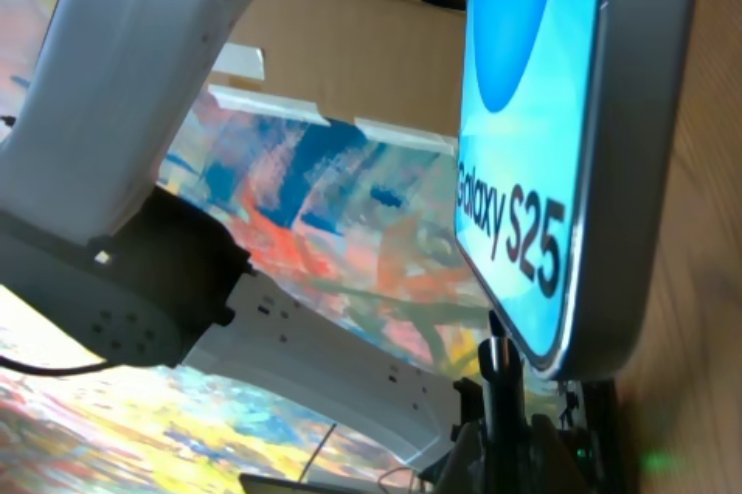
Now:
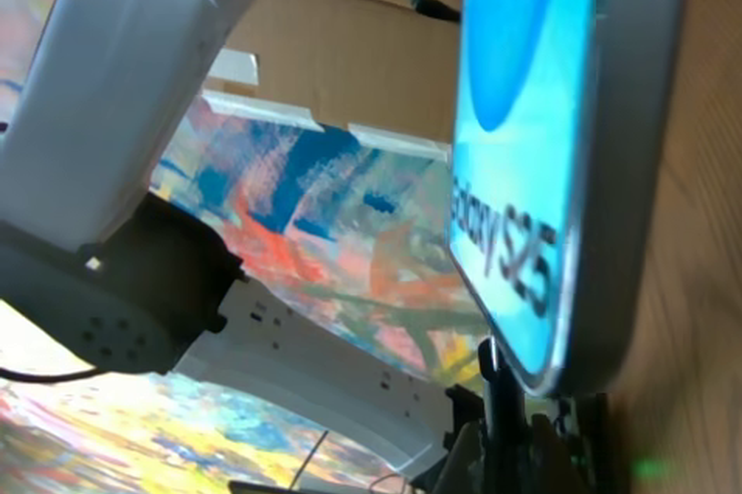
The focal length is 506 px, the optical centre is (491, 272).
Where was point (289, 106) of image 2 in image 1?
[295, 100]
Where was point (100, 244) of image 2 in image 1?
[108, 238]
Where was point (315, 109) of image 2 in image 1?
[322, 103]
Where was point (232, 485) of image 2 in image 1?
[242, 478]
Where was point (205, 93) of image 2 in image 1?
[211, 88]
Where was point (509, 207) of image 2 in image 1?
[516, 188]
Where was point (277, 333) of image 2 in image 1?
[284, 326]
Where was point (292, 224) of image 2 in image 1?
[300, 218]
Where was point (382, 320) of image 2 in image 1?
[390, 314]
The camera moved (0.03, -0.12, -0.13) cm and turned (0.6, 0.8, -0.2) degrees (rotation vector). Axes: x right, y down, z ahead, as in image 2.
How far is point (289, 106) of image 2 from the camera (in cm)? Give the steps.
Match in image 1: (295, 100)
Lens distortion: small
Without the rotation = (295, 100) rotated by (-0.6, -0.8, 0.2) degrees = (288, 104)
Disparity in y = 104 - 106 = -2 px, too small to triangulate
Depth by eye ≈ 81.9 cm
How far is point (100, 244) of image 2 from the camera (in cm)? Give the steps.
Match in image 1: (108, 238)
Lens distortion: small
Without the rotation = (108, 238) rotated by (-0.6, -0.8, 0.2) degrees = (97, 242)
Disparity in x = 97 - 100 = -3 px, too small to triangulate
Depth by eye ≈ 28.8 cm
